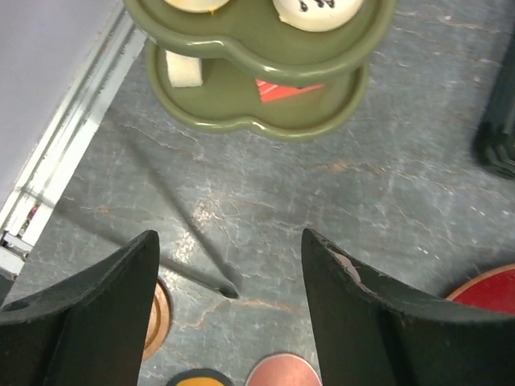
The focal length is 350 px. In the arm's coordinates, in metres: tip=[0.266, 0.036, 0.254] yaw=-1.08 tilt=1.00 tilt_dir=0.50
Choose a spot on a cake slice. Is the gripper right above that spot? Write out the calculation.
Cake slice: pixel (273, 93)
Going straight down, the gripper lands at: (231, 235)
Offset right in the picture ≈ 0.046 m
Offset up in the picture ≈ 0.157 m
Picture right, in the arm's axes = (cos(yaw), sin(yaw)) = (cos(-1.08), sin(-1.08)) = (0.471, -0.882)
Picture up, in the arm's axes = (-sin(yaw), cos(yaw)) = (0.882, 0.471)
Move = offset right · picture right + offset up · picture up = 0.046 · (0.471, -0.882) + 0.157 · (0.882, 0.471) = (0.160, 0.033) m
New position = tip + move = (0.266, 0.036) + (0.160, 0.033) = (0.426, 0.069) m
Length of the move = √(0.160² + 0.033²) = 0.163 m
Lined up (within 0.02 m)? 0.163 ≥ 0.02, so no
